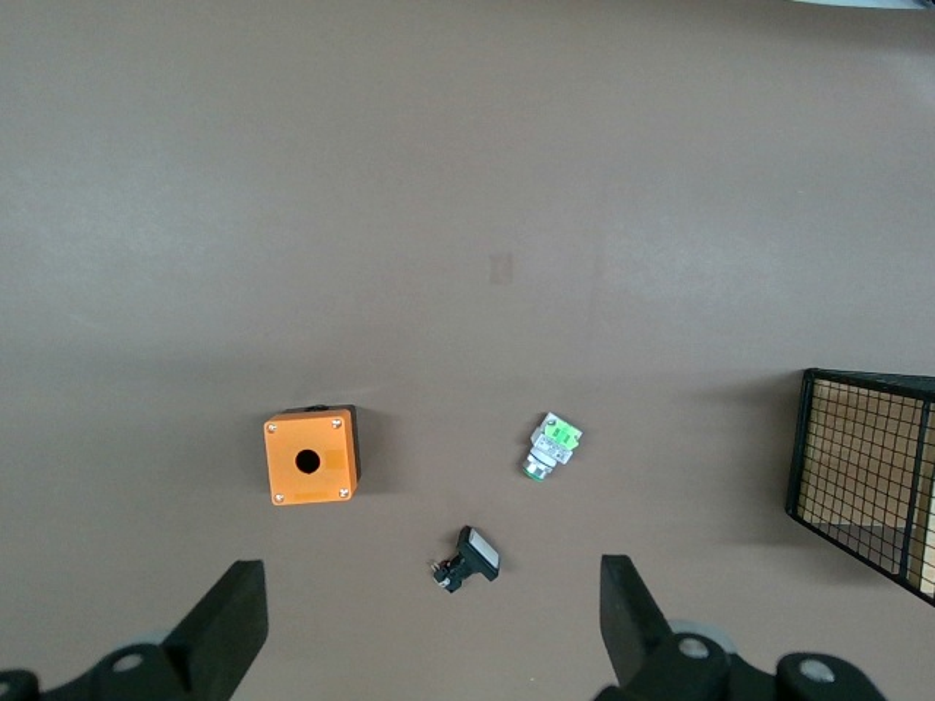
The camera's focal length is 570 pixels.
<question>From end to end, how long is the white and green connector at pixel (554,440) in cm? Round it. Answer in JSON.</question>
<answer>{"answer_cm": 6}</answer>
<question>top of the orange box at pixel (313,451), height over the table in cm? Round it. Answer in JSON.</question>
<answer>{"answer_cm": 6}</answer>
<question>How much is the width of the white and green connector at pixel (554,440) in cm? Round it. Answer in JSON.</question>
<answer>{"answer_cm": 4}</answer>
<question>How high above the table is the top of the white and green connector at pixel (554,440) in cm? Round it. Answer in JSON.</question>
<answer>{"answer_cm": 3}</answer>
